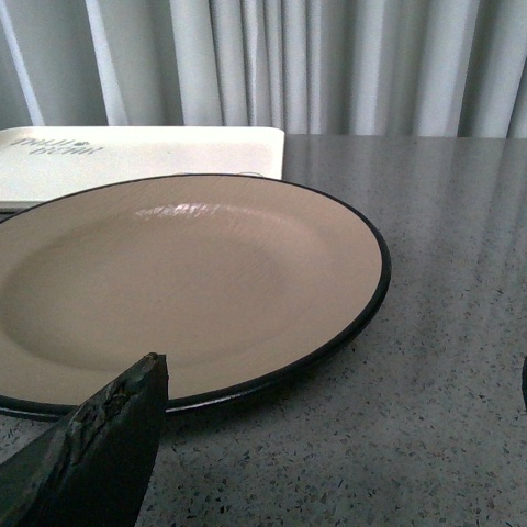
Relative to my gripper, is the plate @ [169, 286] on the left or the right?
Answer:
The plate @ [169, 286]? left.
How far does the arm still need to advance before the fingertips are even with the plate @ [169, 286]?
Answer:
About 14.1 centimetres.
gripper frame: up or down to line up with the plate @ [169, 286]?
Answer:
It's down.
